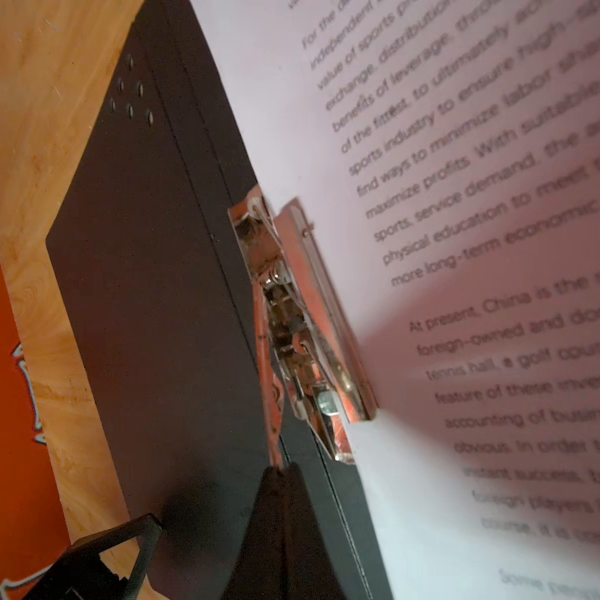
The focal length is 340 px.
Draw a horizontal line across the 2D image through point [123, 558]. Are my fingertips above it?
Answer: Yes.
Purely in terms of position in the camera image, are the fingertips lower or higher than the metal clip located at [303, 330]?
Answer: Lower.
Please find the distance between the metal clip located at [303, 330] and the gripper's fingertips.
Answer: 5 cm.
